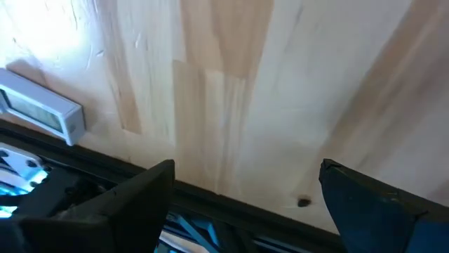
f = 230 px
- the white block at [42, 113] distance from fingertips: 6 inches.
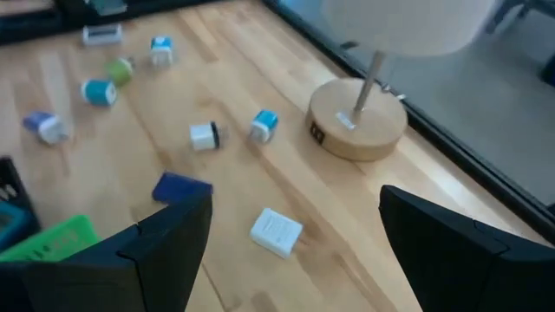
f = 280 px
- the dark blue block at [181, 187] distance from fingertips: 10 inches.
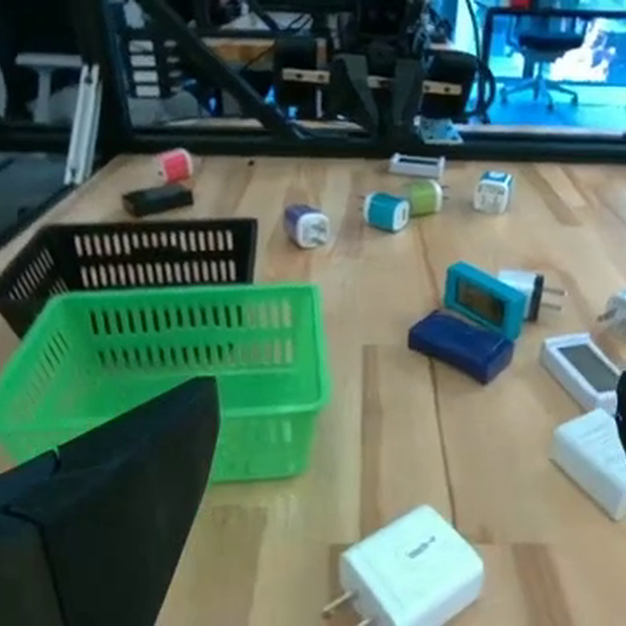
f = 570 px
- the white cube at [411, 560] distance from fingertips: 5 inches.
